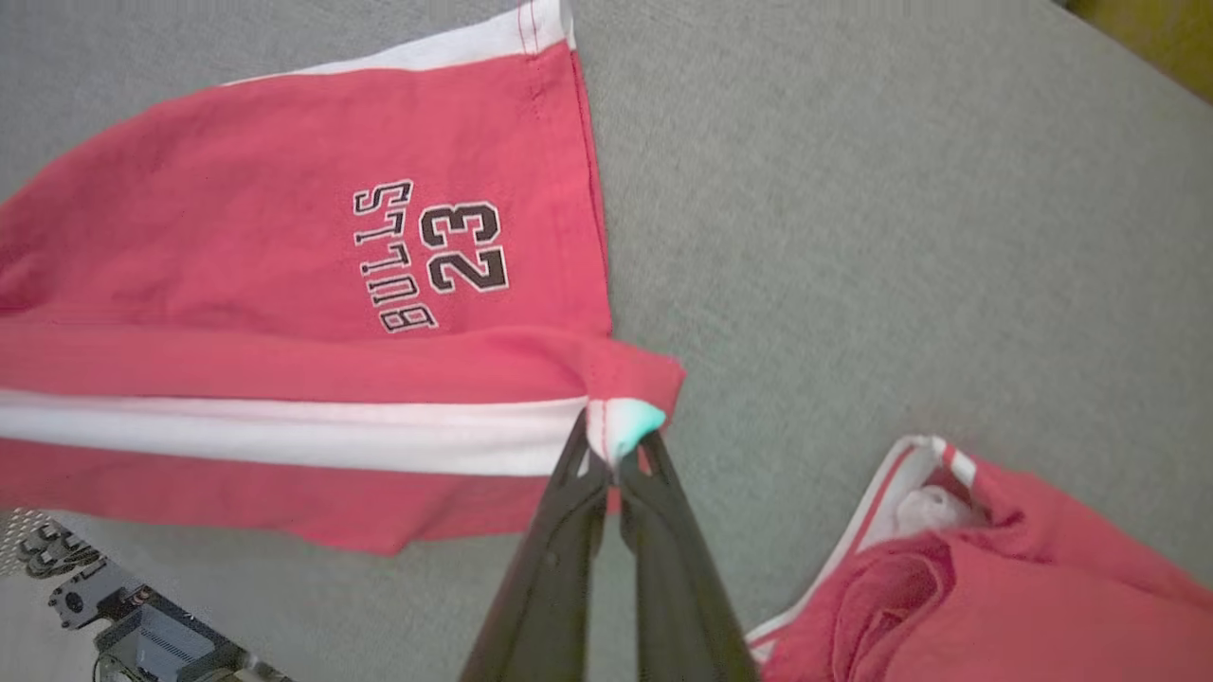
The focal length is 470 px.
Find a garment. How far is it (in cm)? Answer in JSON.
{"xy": [250, 205], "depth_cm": 19.9}
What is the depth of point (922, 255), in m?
0.19
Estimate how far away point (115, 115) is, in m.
0.21
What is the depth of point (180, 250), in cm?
19.9
